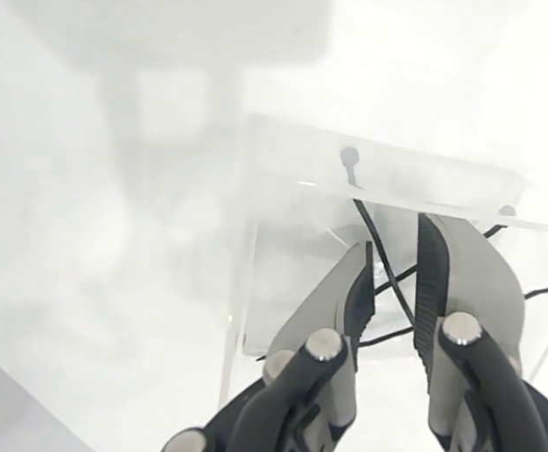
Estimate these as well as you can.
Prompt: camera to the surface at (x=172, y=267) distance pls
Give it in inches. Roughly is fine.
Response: Roughly 6 in

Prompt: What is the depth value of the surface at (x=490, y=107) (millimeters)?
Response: Roughly 111 mm

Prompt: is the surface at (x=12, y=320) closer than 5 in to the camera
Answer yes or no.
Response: No

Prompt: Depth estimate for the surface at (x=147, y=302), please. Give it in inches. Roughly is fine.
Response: Roughly 6 in

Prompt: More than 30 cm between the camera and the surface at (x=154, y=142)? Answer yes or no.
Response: No

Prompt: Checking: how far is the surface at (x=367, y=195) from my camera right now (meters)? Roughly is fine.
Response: Roughly 0.13 m

